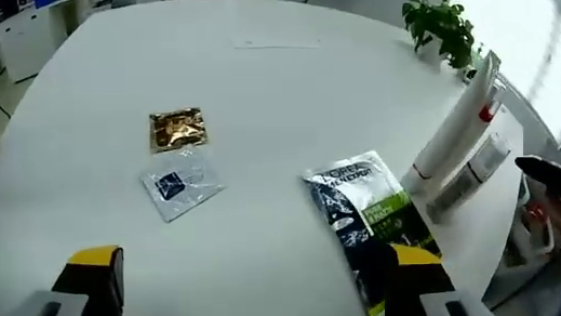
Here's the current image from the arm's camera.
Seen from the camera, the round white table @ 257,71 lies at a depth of 14.6 in.
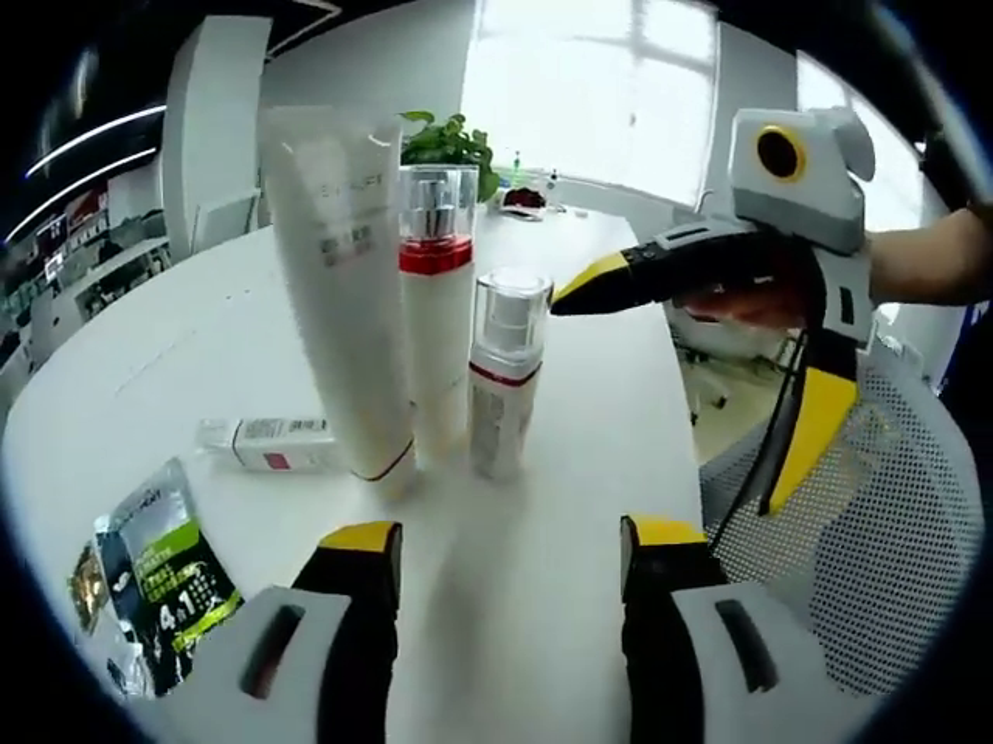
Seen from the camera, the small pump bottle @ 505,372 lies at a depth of 5.5 in.
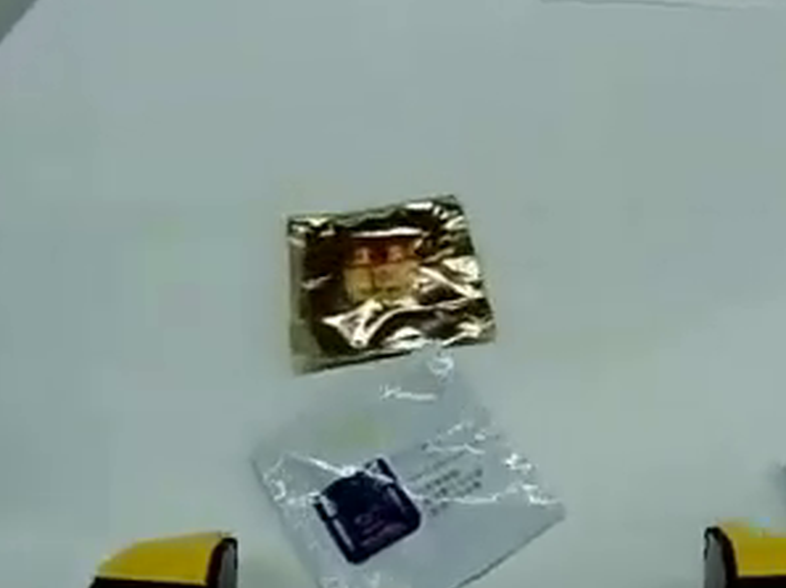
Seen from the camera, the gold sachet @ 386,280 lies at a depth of 7.3 in.
